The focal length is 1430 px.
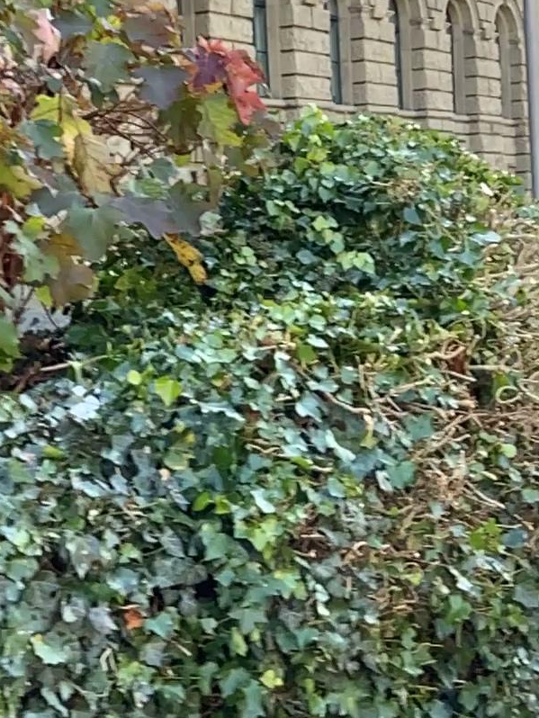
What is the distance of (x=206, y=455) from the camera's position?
3.06 meters

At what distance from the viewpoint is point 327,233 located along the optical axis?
4.06m

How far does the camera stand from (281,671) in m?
3.03

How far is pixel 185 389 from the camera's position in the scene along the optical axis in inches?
122

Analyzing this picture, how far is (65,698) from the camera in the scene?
8.18 ft

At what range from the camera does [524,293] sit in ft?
14.5

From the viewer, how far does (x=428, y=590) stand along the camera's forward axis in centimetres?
350

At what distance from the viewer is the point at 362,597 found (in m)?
3.21

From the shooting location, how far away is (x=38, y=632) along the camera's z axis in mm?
2449
